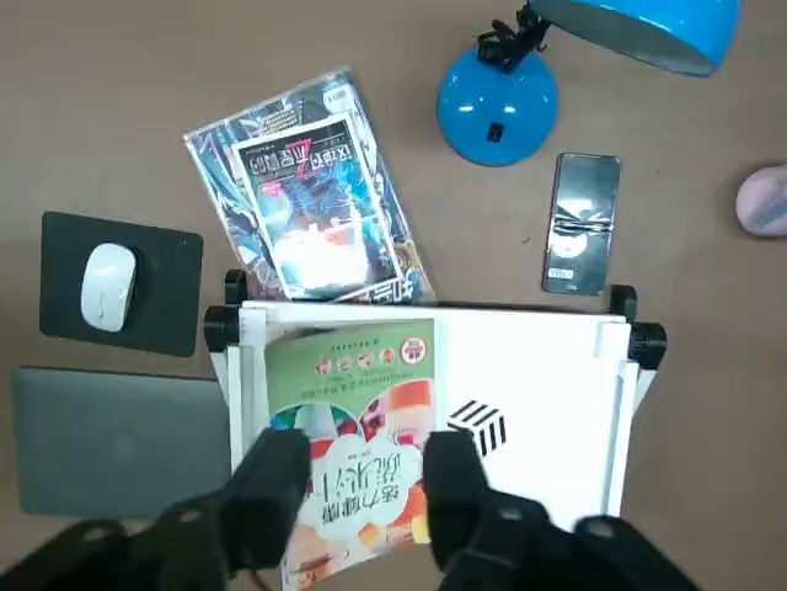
what depth is the smartphone at (585,179) at
56.8 cm

I'm about to grab the smartphone at (585,179). How wide is it?
7.6 cm

What's the end-to-end length of the smartphone at (585,179)?
16.7 cm

What distance is there between the book at (353,387) and the smartphone at (585,179)?
37.1 cm

Please report the distance between the lens and the book at (353,387).
44.6 cm

